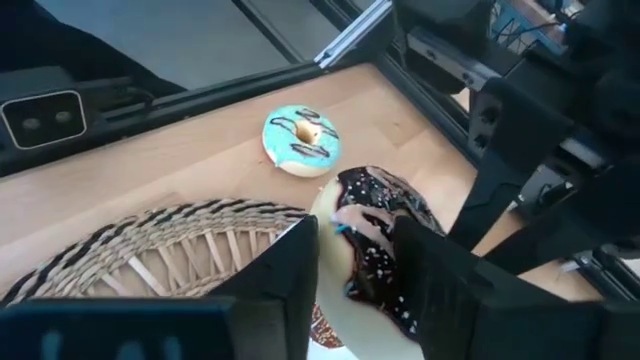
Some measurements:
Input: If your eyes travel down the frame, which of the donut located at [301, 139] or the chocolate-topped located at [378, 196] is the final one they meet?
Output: The chocolate-topped
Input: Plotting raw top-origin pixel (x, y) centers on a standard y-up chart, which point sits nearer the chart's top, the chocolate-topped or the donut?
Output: The chocolate-topped
